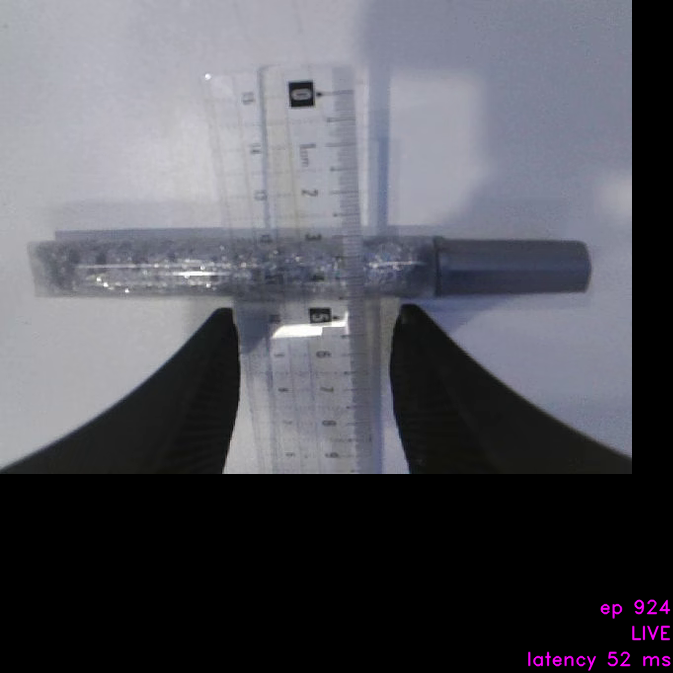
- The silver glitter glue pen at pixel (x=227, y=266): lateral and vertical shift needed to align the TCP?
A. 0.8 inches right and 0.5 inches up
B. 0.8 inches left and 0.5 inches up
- B
